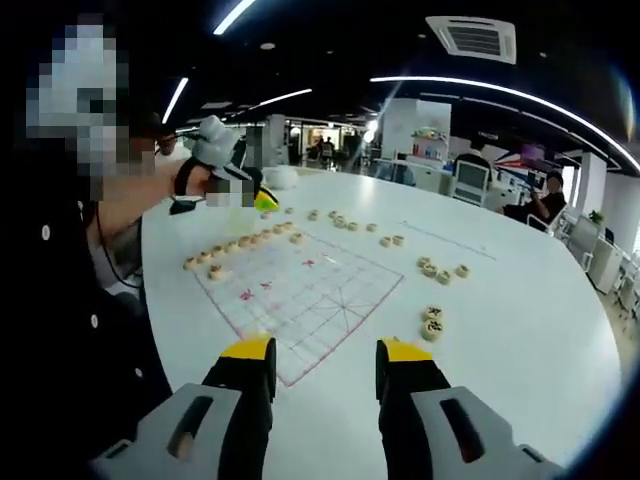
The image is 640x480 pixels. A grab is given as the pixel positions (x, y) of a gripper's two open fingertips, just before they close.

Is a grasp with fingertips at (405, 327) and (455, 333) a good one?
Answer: Yes

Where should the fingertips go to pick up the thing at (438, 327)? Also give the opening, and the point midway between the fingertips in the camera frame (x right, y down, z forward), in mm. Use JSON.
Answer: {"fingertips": [[414, 320], [447, 327]], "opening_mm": 46, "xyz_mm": [130, 103, 223]}

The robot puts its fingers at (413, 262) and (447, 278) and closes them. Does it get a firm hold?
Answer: No

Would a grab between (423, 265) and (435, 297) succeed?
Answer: No

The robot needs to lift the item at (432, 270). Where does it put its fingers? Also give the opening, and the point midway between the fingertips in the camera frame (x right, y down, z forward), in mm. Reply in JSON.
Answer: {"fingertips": [[414, 273], [443, 267]], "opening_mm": 70, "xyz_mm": [179, 51, 332]}

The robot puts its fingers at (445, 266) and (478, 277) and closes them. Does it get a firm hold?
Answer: Yes

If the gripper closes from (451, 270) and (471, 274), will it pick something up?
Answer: Yes

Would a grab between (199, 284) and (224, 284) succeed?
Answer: No

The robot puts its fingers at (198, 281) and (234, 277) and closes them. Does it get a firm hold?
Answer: No

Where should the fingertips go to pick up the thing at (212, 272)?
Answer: [[204, 277], [229, 270]]

